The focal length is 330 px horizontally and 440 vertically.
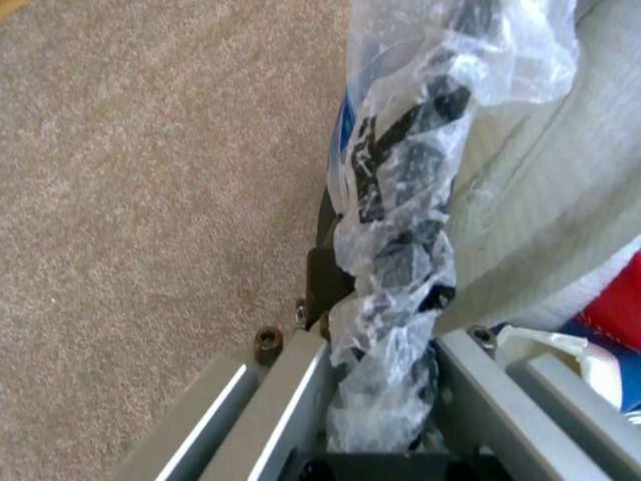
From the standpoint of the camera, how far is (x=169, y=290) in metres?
0.355

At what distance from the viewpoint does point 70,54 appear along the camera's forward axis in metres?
0.377

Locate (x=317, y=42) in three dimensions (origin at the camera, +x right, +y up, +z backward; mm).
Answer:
(-1, 199, -421)

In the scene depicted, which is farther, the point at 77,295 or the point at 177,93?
the point at 177,93

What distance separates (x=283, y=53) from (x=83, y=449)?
40.0 centimetres

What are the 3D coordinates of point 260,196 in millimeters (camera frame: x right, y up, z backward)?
(-68, 43, -380)

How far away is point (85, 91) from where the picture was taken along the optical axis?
374 mm

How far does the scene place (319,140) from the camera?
398 mm

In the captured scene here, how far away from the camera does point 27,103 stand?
364 millimetres

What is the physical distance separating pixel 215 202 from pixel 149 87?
0.134 m

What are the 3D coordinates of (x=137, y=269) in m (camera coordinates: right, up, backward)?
(-0.199, -0.020, -0.354)

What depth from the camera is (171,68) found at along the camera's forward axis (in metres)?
0.390

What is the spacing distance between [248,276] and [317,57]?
0.229m

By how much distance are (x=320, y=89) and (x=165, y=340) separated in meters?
0.287

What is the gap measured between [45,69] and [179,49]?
15.2cm

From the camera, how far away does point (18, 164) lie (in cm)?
35.4

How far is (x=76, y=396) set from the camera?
330mm

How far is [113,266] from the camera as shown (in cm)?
35.1

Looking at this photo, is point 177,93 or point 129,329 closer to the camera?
point 129,329

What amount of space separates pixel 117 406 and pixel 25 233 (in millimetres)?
174
